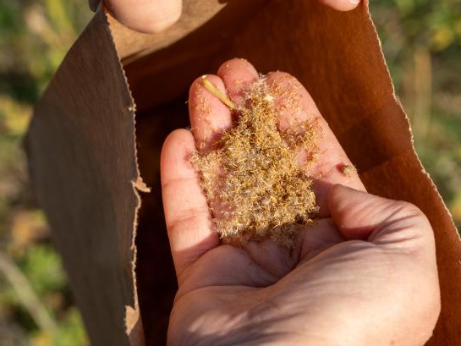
(1) I need the width of the pile of seed. No need to be exact. Tell me briefly.
Solution: Probably around 5 cm.
(2) Report the depth value at the pile of seed. No need to be exact. Tell me briefly.
Solution: Roughly 33 cm.
